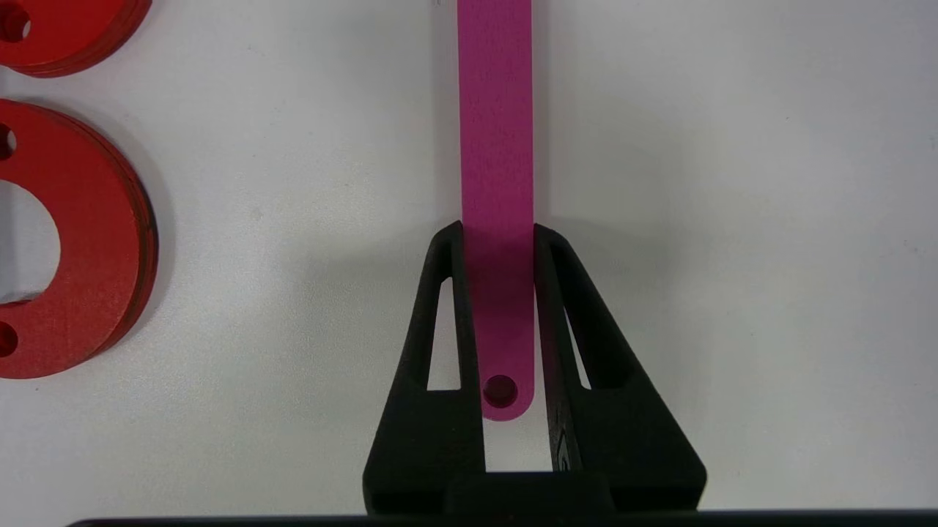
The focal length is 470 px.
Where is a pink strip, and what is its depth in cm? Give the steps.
Pixel: (496, 105)
Opposite edges: (462, 210), (532, 209)
Apparent size = sqrt((532 - 462)^2 + (210 - 209)^2) = 70 px
Physical size: about 1.6 cm
Depth = focal length * physical size / apparent size = 470 * 1.6 / 70 = 10.7 cm
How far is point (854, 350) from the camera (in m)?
0.128
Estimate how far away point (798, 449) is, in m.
0.131
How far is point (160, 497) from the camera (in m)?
0.134
